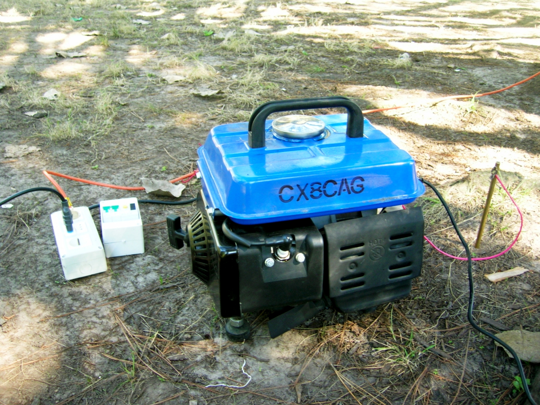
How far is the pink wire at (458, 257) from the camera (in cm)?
115.8
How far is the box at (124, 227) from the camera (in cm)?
121.0
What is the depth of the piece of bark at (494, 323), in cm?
100.2
